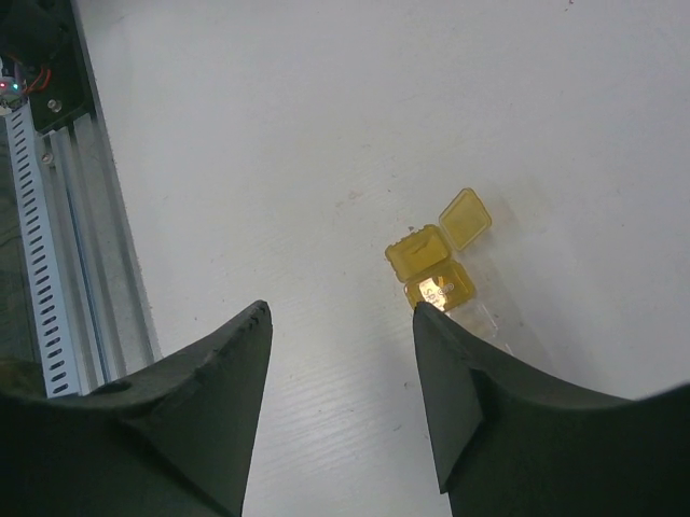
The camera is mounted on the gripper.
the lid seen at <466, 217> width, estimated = 2.7cm
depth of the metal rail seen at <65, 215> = 41.0cm
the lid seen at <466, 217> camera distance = 26.3cm
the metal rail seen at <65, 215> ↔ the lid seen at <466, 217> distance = 38.3cm
